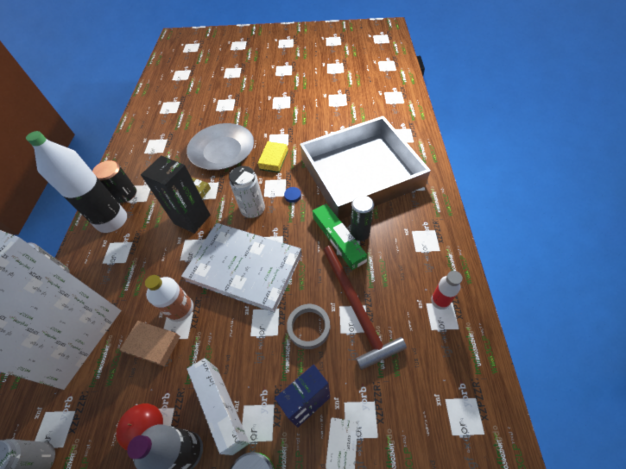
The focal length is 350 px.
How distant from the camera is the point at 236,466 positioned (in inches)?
25.66

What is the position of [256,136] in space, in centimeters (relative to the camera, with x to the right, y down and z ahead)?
(-19.3, -33.5, 118.9)

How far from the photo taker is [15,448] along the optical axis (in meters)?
0.635

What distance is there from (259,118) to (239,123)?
72 millimetres

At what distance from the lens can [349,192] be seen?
102.7 cm

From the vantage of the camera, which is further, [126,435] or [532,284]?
[532,284]

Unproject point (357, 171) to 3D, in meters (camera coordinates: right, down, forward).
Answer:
(0.138, -0.197, 1.071)

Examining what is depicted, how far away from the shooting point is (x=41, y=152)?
78.4 centimetres

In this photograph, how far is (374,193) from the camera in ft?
3.099

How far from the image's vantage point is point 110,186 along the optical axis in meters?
0.995

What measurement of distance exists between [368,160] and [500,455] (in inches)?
31.55

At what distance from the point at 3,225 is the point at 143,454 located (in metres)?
1.908

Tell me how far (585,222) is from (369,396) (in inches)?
66.02

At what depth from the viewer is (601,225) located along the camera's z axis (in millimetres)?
1730

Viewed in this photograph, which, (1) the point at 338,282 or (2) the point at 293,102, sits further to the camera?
(2) the point at 293,102

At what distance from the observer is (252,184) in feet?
2.954
